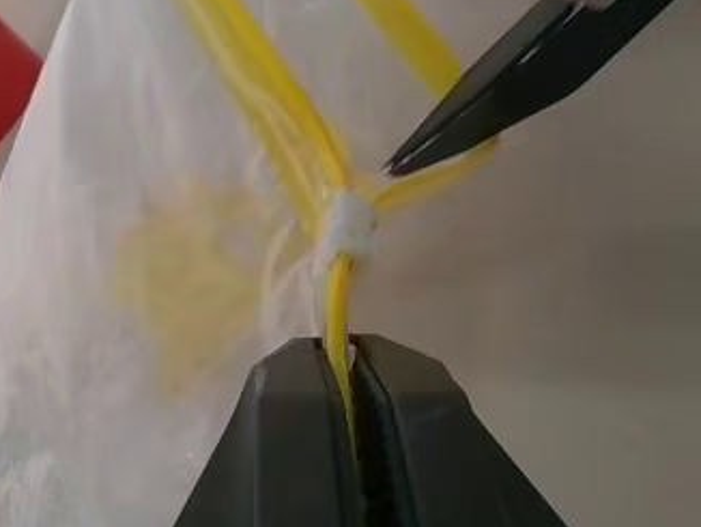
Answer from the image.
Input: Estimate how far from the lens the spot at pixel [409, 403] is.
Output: It's roughly 0.077 meters from the lens.
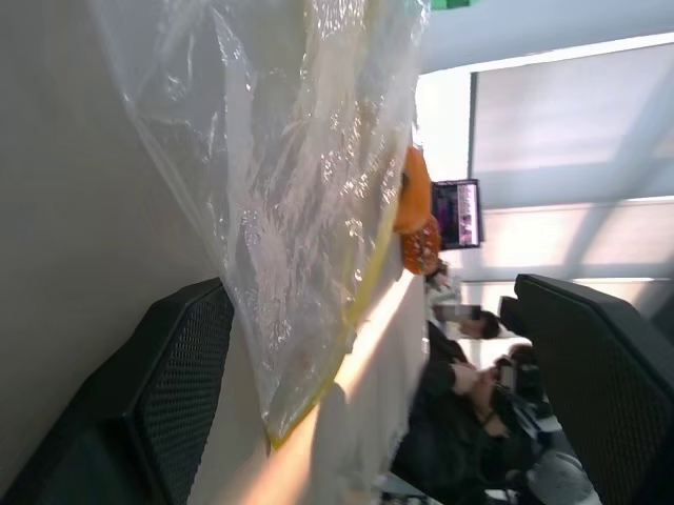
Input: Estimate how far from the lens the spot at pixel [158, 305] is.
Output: It's roughly 0.077 meters from the lens.
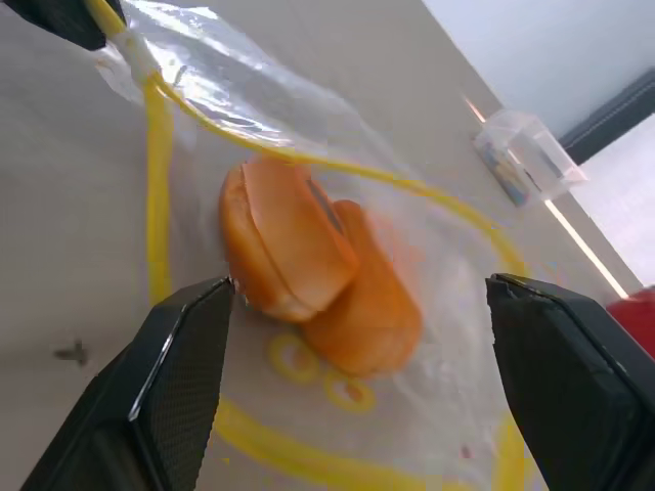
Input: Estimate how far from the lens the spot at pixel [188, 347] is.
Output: It's roughly 0.072 meters from the lens.
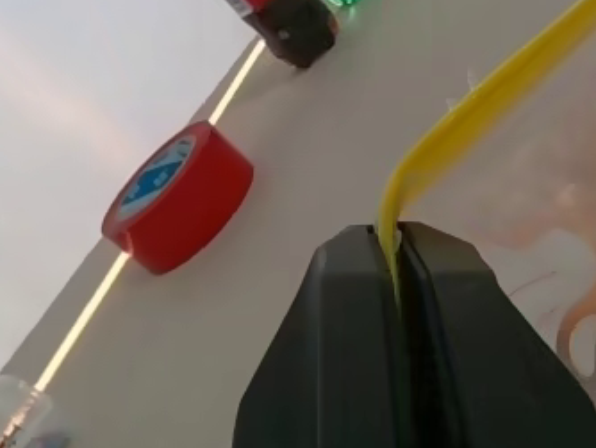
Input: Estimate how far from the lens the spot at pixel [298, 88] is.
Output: It's roughly 0.579 meters from the lens.
